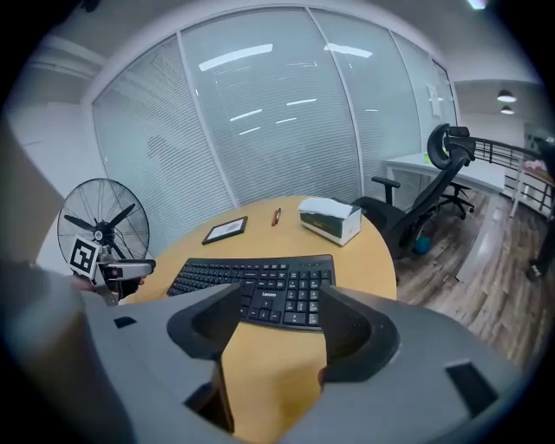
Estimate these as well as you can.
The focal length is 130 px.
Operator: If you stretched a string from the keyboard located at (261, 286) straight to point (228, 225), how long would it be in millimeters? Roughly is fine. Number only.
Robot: 442
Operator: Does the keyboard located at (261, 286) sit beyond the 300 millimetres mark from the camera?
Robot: No.
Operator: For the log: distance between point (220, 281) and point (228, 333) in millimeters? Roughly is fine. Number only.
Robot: 219
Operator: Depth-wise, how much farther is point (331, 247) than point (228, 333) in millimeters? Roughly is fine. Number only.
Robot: 236
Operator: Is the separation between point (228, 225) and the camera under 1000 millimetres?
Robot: Yes.
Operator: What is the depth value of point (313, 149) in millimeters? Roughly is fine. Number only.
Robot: 859
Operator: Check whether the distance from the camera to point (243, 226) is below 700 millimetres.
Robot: Yes.
